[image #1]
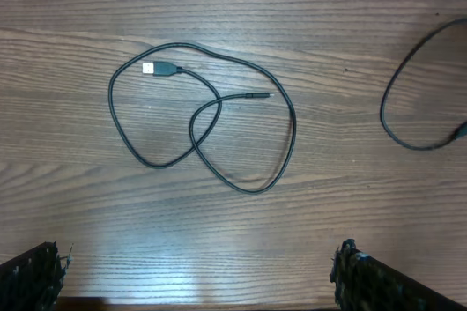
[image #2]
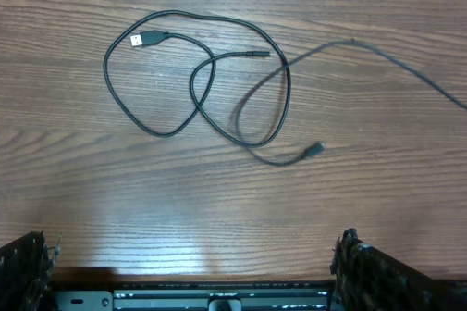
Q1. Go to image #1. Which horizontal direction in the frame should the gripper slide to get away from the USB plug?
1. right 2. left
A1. 1

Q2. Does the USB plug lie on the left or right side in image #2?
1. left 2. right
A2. 1

